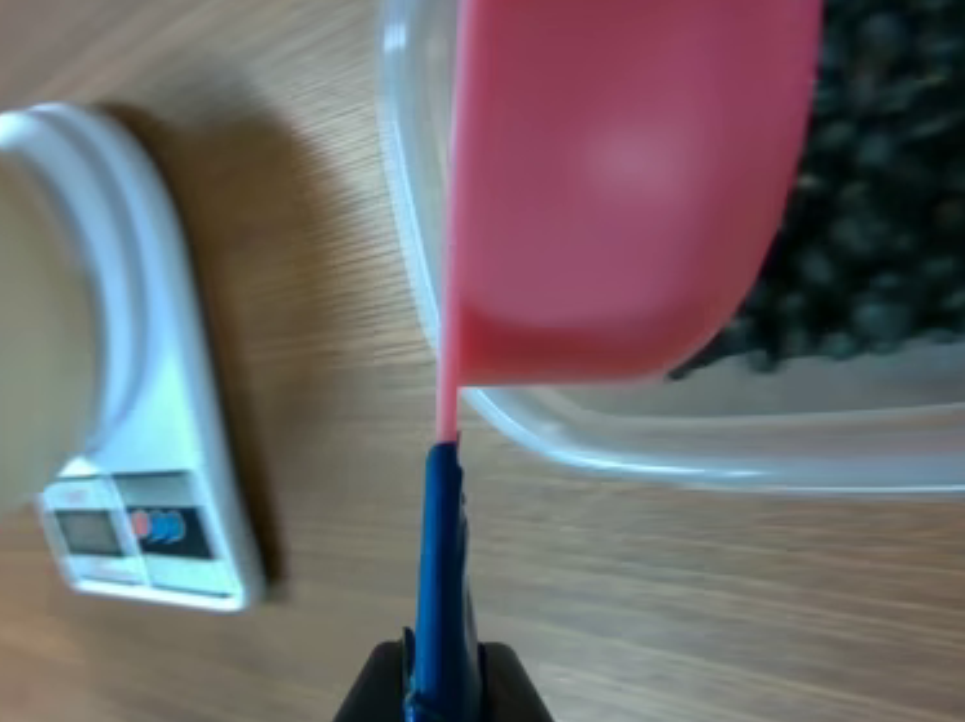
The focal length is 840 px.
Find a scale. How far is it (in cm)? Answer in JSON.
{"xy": [138, 506], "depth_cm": 36.1}
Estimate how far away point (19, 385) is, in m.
0.280
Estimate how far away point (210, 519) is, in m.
0.328
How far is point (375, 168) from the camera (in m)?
0.265
